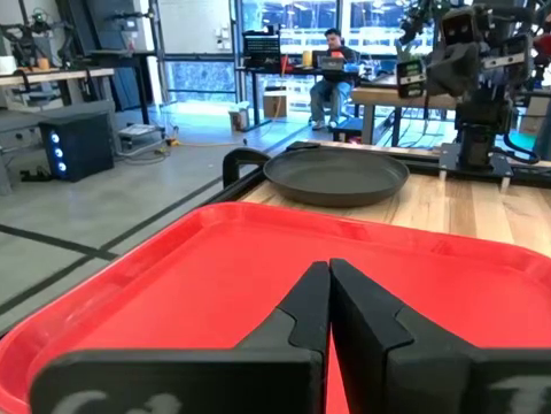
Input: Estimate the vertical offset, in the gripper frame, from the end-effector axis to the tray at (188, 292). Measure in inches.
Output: down: 6.0 inches
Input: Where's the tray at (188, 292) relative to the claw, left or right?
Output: left
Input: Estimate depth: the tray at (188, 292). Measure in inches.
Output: 14.9 inches
